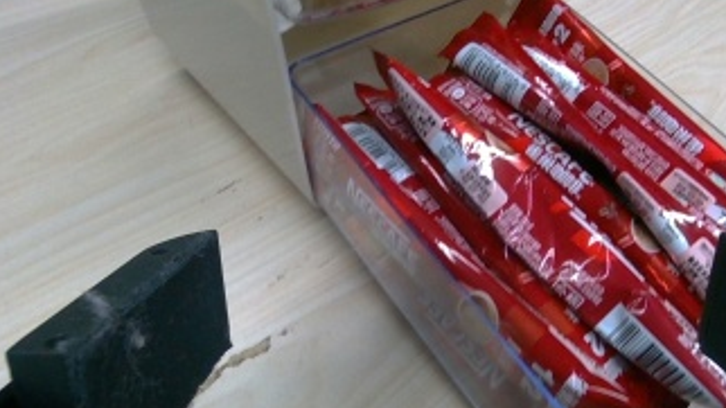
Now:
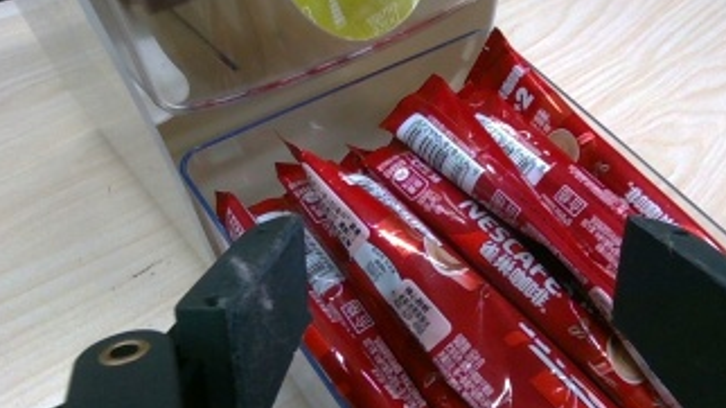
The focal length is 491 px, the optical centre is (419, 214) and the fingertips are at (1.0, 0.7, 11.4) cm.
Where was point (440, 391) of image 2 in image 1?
[495, 251]
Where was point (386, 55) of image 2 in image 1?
out of view
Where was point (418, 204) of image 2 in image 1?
[474, 115]
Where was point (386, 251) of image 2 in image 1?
[457, 137]
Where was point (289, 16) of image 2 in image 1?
out of view
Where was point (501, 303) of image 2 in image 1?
[547, 181]
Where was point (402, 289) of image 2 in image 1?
[468, 168]
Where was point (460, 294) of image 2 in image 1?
[514, 173]
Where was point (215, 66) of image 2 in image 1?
out of view
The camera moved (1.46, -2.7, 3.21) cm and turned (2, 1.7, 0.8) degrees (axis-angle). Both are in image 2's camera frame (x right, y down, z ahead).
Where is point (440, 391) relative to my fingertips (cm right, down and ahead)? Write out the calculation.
Same point in image 1: (495, 251)
Lens distortion: small
Without the rotation = (495, 251) rotated by (-2, -1.7, -0.8) degrees = (481, 267)
Parallax in y = 267 - 391 = -124 px
Pixels from centre = 267 - 214 = 53 px
Depth = (focal length · move down - pixels from centre · move ahead) / parallax = (491 · (-2.7) - 53 · 3.21) / (-124) = (-1325.7 - 170.13) / (-124) = -1495.83 / (-124) = 12.1 cm
Right of the camera = (x - centre x) · depth / focal length = (440 - 419) · 12.1 / 491 = 0.5 cm
Down from the camera = (y - centre y) · depth / focal length = (391 - 214) · 12.1 / 491 = 4.4 cm
From the fingertips = (right, down, depth) - fingertips = (0.5, 4.4, 12.1) - (1.0, 0.7, 11.4) = (-0.5, 3.7, 0.7) cm
Between the fingers? no
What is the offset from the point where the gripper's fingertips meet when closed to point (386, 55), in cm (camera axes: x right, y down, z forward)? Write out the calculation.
Same point in image 1: out of view, so can't triangulate
Estimated depth ≈ 15.5 cm
Right of the camera = (x - centre x) · depth / focal length = (386 - 419) · 15.5 / 491 = -1.0 cm
Down from the camera = (y - centre y) · depth / focal length = (55 - 214) · 15.5 / 491 = -5.0 cm
From the fingertips = (right, down, depth) - fingertips = (-1.0, -5.0, 15.5) - (1.0, 0.7, 11.4) = (-2.0, -5.7, 4.1) cm
Between the fingers? no
